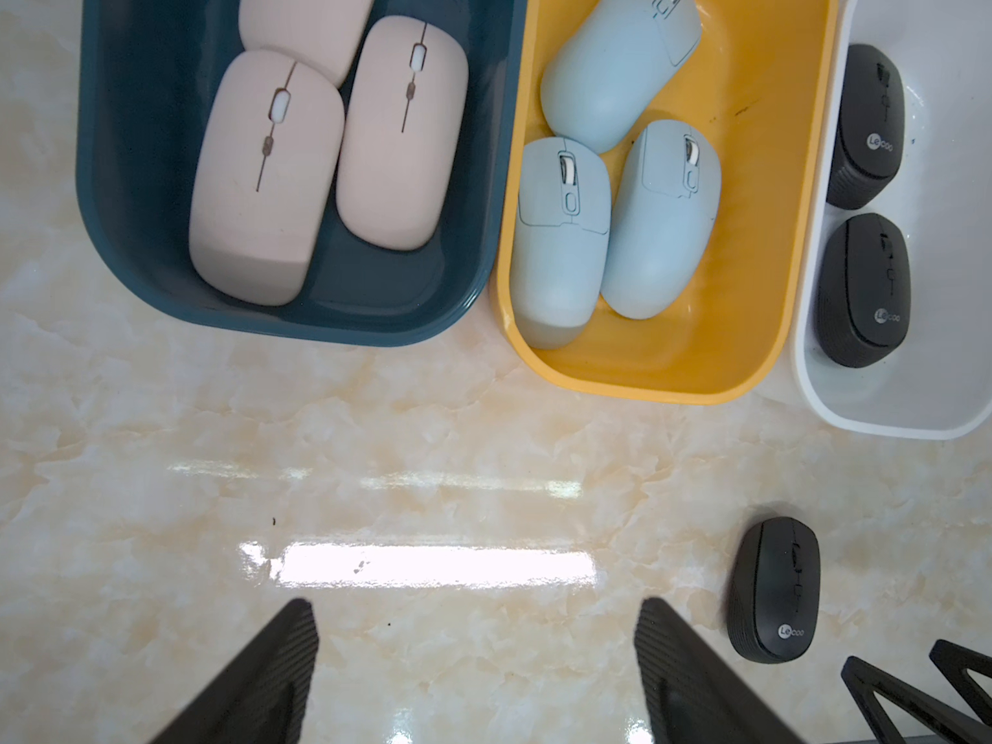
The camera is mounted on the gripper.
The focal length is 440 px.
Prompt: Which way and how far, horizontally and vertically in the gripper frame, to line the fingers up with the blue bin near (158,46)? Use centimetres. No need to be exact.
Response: 14 cm left / 12 cm up

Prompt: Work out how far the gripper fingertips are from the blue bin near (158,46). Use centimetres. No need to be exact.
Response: 26 cm

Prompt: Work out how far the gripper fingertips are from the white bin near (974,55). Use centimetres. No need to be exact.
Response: 44 cm

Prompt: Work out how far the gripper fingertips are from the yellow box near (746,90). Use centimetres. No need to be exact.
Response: 32 cm

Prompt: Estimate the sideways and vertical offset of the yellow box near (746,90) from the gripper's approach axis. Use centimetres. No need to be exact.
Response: 16 cm right / 12 cm up

